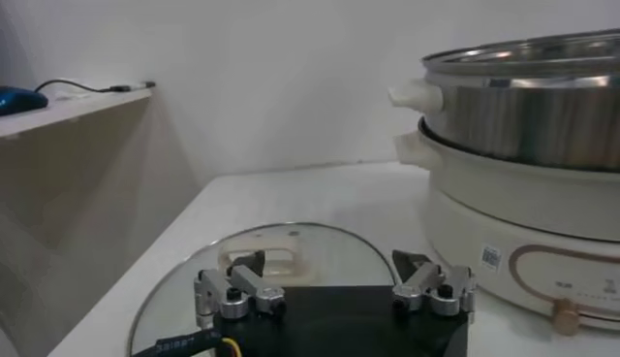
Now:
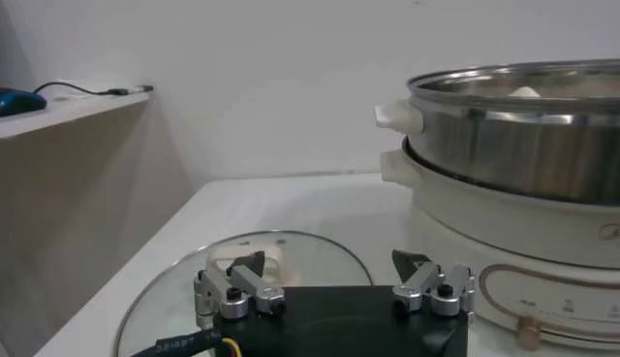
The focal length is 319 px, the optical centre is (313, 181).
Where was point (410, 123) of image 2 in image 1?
[428, 100]
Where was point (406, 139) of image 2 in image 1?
[422, 120]
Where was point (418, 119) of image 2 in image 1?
[437, 95]
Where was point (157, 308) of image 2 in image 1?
[169, 305]
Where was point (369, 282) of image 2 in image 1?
[388, 273]
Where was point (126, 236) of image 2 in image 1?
[134, 236]
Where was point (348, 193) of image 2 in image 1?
[359, 183]
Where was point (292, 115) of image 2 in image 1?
[298, 106]
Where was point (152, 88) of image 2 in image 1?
[154, 84]
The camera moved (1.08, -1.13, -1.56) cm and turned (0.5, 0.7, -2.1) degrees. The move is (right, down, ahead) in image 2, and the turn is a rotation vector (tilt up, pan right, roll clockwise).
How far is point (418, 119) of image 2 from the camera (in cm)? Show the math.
Same point in image 1: (437, 95)
Lens distortion: small
Corrected for the turn = (437, 95) rotated by (-0.5, -0.7, 2.1) degrees = (435, 103)
Disparity in x = 435 - 418 = 17 px
Pixels from centre = 435 - 313 = 122 px
Depth = (focal length × move right - pixels from centre × move ahead) / disparity = (319 × 1.08 - 122 × (-1.56)) / 17 = (344.52 - (-190.32)) / 17 = 534.84 / 17 = 31.5 cm
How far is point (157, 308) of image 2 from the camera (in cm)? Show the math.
Same point in image 1: (169, 305)
Lens distortion: small
Corrected for the turn = (169, 305) rotated by (-0.5, -0.7, 2.1) degrees = (159, 303)
Disparity in y = 303 - 308 = -5 px, too small to triangulate
Estimated depth ≈ 37.1 cm
